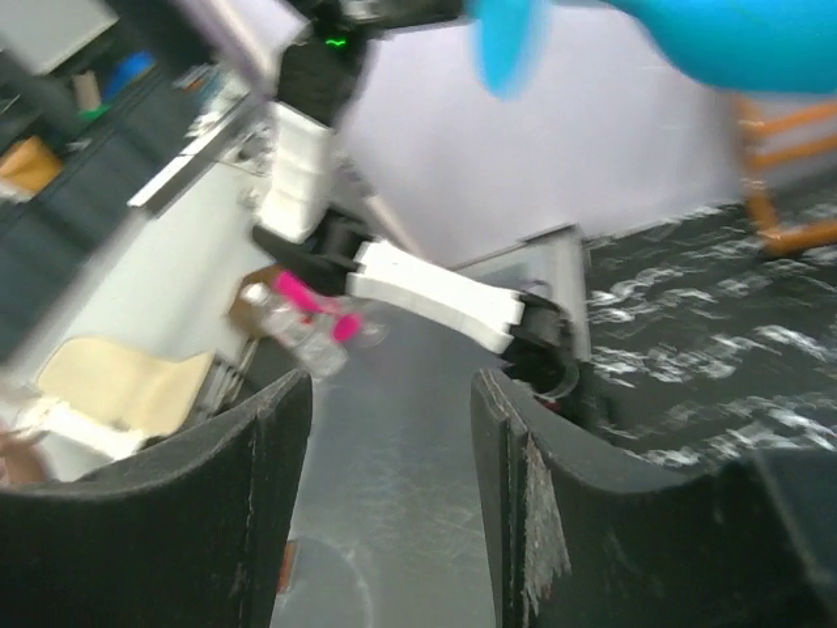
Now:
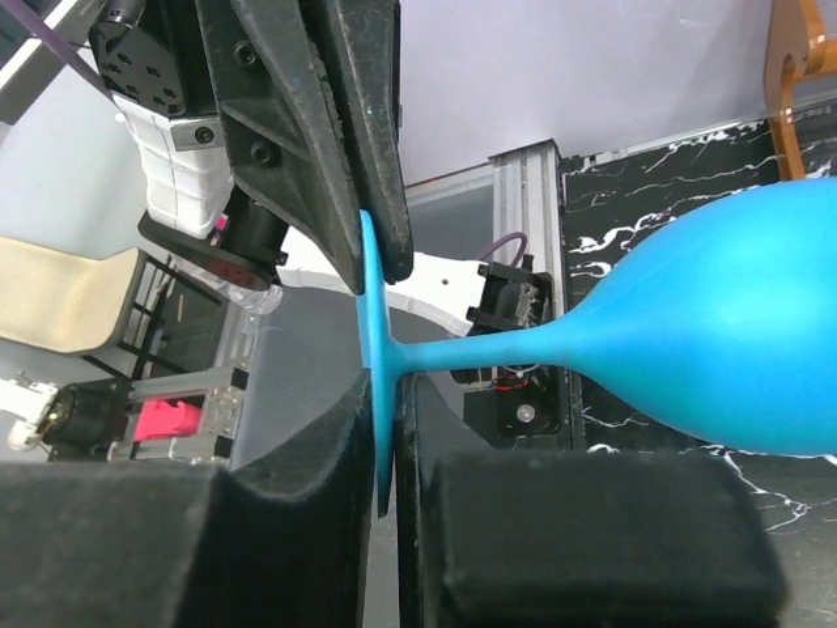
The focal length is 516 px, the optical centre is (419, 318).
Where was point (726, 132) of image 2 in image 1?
[713, 208]
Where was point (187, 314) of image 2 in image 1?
hidden
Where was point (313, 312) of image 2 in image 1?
[372, 371]
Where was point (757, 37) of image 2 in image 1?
[728, 135]
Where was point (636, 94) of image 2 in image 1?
[639, 184]
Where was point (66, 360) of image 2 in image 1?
hidden
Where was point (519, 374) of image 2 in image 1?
[552, 400]
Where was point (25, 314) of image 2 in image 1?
[109, 406]
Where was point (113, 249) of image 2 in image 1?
[188, 353]
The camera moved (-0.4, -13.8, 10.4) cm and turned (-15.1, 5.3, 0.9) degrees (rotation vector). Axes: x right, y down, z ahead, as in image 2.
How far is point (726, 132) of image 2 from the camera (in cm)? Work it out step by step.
Same point in image 1: (713, 208)
Lens distortion: small
Without the rotation = (713, 208) rotated by (15.1, -5.3, -0.9) degrees = (674, 59)
Parallax in y = 59 − 132 = -73 px
Pixels from centre = 59 − 318 = -259 px
Depth = (focal length × move down − pixels from centre × move ahead) ÷ parallax = (516 × (-13.8) − (-259) × 10.4) ÷ (-73) = (-7120.8 − (-2693.6)) ÷ (-73) = -4427.2 ÷ (-73) = 60.6 cm
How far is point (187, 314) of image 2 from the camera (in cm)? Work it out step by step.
Same point in image 1: hidden, so can't triangulate
Depth by eye ≈ 224.2 cm
